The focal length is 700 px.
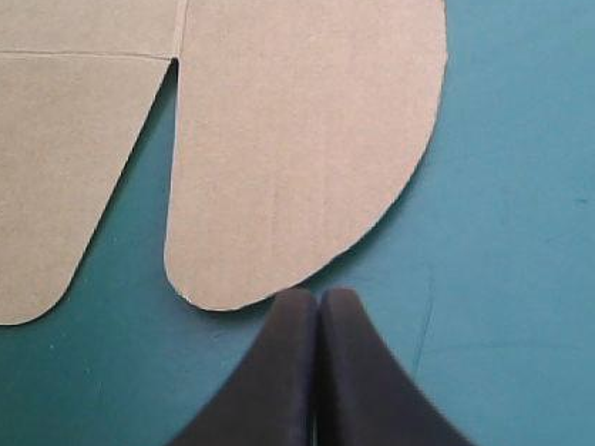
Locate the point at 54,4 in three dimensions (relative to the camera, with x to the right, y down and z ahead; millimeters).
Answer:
(-84, -75, 240)

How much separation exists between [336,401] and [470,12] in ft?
0.562

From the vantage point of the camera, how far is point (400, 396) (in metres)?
0.087

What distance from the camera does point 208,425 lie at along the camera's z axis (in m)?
0.081

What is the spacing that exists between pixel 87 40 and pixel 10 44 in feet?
0.086

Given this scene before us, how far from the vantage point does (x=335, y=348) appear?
3.89 inches

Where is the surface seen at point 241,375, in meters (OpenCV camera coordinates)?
(-0.007, 0.019, 0.091)

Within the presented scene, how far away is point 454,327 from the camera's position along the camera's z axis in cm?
19.3

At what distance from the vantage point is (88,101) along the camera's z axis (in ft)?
0.740

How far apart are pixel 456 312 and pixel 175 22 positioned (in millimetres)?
131

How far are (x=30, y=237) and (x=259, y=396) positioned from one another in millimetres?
148

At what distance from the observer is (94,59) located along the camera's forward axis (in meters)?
0.230

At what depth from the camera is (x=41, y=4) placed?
24.0cm

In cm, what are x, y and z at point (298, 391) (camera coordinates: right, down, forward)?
(0.0, 2.0, 8.8)

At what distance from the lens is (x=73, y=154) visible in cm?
22.0

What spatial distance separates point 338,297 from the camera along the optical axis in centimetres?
11.5

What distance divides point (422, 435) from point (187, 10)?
189 millimetres
